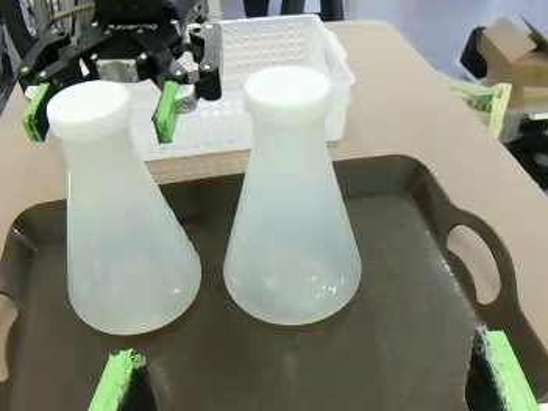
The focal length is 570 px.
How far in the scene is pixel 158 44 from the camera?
37.2 centimetres

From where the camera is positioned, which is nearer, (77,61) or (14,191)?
(77,61)

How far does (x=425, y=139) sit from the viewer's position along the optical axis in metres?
0.604

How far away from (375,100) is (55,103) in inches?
17.41

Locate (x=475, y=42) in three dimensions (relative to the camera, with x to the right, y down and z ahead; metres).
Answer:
(0.873, -0.716, 2.297)

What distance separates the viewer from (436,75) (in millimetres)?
733

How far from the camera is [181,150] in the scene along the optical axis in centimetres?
59.7

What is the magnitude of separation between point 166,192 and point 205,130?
0.338 ft

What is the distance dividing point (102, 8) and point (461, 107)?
1.481 ft

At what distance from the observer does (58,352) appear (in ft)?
1.299

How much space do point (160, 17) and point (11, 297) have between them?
24.9 cm

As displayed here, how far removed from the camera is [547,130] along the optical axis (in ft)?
6.917

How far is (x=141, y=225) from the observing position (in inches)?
14.61

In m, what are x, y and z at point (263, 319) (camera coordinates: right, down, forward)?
(-0.008, 0.085, 0.415)

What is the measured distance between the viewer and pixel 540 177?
6.530ft

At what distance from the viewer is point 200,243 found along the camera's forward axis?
0.486m

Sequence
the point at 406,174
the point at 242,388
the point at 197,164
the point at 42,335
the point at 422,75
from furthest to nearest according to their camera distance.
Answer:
the point at 422,75 → the point at 197,164 → the point at 406,174 → the point at 42,335 → the point at 242,388

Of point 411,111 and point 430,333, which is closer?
point 430,333

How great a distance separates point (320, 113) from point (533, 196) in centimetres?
30.6

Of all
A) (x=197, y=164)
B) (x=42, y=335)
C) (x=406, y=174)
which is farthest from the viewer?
(x=197, y=164)

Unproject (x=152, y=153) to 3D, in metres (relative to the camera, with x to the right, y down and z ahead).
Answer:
(-0.131, -0.055, 0.595)

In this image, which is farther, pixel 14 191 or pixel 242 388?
pixel 14 191

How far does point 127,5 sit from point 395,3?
356.7cm
